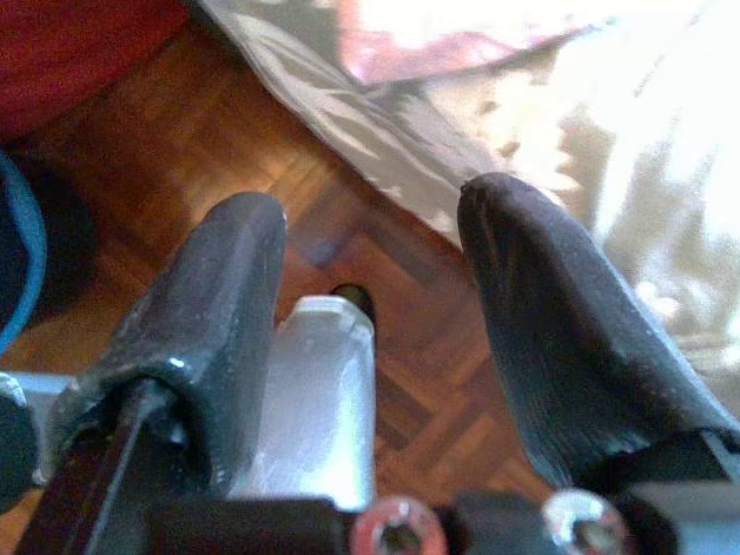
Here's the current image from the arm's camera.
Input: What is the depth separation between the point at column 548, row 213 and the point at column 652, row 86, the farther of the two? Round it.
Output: 14 centimeters.
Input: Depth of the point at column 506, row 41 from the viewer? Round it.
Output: 23 centimeters.
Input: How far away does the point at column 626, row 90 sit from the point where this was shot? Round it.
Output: 22 centimeters.
